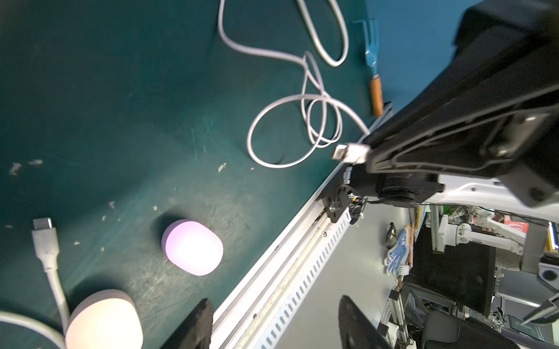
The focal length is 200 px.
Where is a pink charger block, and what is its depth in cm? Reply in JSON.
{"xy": [193, 247], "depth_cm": 18.3}
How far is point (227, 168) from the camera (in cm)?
23.0
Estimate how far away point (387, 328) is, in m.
0.597
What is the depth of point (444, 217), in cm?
101.3
